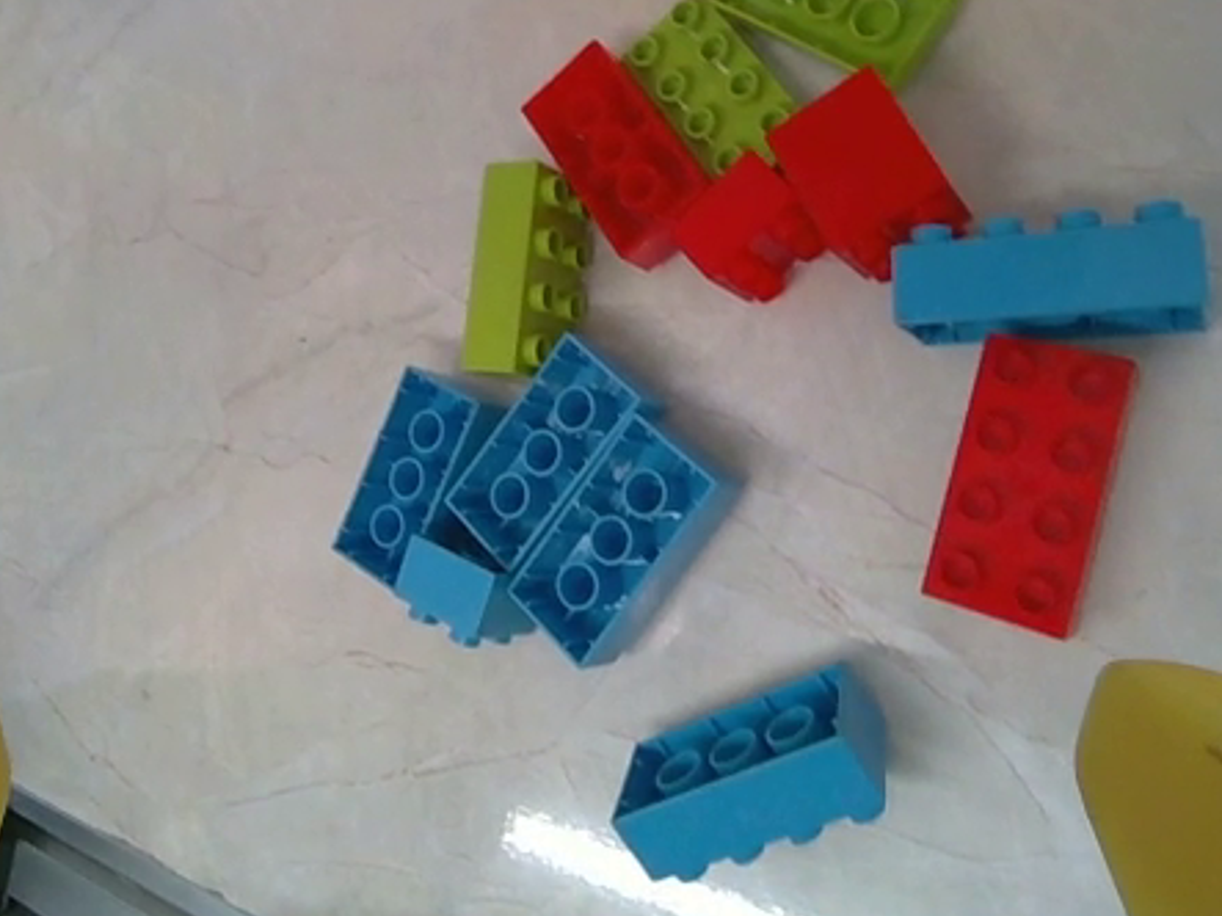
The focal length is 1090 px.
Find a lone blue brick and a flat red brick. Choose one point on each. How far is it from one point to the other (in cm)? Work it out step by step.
Lone blue brick: pixel (748, 773), depth: about 24.7 cm
Flat red brick: pixel (1030, 478), depth: about 24.2 cm
Difference in the image plane: about 9.2 cm
Depth difference = 24.7 - 24.2 = 0.5 cm
Distance = sqrt(difference in the image plane^2 + depth difference^2) = sqrt(9.2^2 + 0.5^2) = 9.2 cm
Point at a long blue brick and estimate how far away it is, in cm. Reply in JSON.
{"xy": [1049, 271], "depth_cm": 23.8}
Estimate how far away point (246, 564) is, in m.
0.393
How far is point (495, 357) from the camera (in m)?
0.314
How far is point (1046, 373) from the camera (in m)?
0.244
